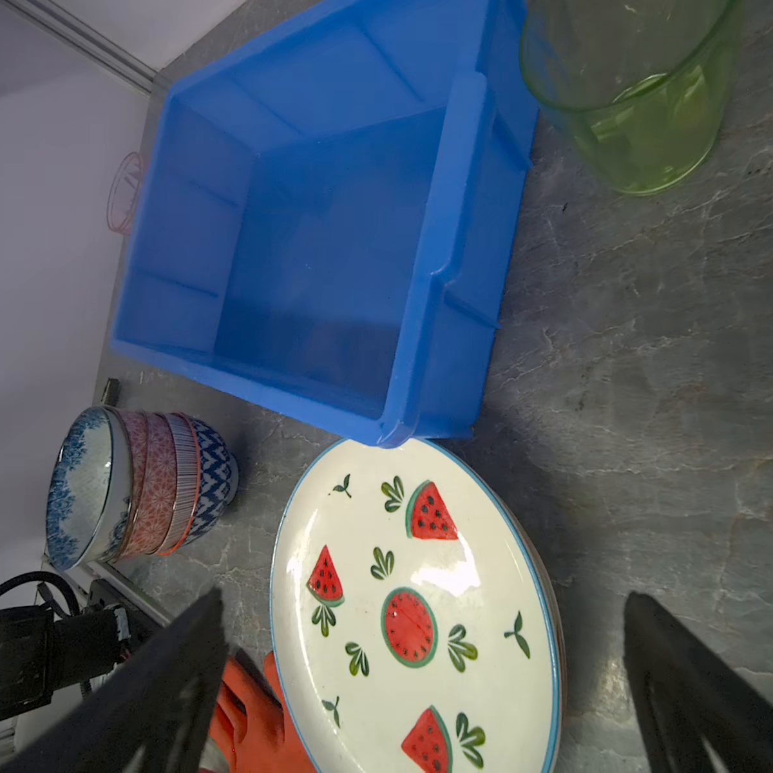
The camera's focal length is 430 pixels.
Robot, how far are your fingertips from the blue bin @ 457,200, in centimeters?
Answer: About 15.6 cm straight-line.
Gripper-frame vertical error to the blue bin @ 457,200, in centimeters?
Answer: You'd move 6.5 cm up.
